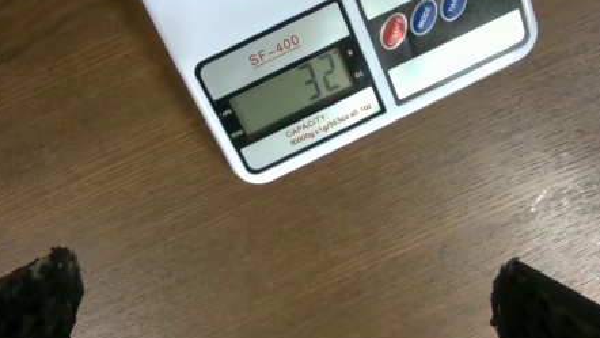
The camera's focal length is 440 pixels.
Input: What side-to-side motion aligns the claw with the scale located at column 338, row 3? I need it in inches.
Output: Right: 0.7 in.
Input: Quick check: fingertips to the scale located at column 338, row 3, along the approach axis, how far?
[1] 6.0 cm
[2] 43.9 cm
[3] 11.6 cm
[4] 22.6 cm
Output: [3]
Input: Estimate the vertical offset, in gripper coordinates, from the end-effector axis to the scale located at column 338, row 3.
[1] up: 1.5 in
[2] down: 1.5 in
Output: [1]
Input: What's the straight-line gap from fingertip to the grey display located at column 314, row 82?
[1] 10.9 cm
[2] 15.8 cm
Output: [1]
